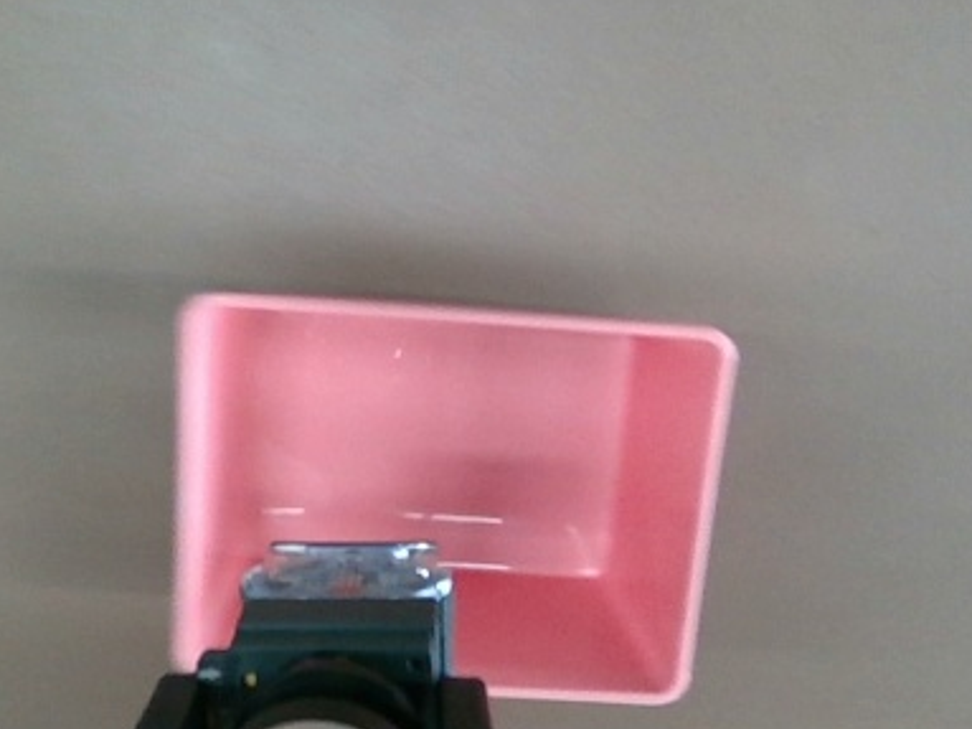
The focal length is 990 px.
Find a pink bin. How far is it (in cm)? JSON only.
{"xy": [541, 445], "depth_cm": 33.5}
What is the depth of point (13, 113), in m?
0.310
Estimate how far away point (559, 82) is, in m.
0.311
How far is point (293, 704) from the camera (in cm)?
14.0
